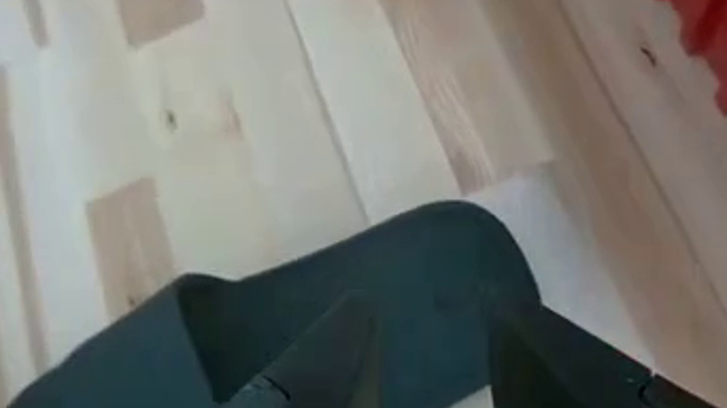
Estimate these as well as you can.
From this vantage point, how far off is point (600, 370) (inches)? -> I'd estimate 3.0 in.
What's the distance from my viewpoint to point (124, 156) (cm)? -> Estimated at 35.3 cm.
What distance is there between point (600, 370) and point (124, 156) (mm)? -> About 318 mm apart.
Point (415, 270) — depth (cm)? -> It's 27.9 cm away.
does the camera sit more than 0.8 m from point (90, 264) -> Nope
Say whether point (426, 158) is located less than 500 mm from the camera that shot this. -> Yep
